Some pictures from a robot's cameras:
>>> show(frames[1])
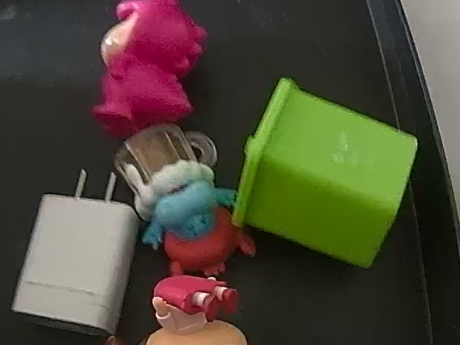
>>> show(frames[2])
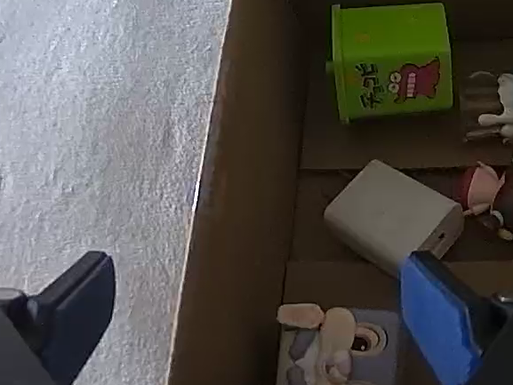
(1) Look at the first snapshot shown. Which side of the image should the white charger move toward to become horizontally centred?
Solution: Right
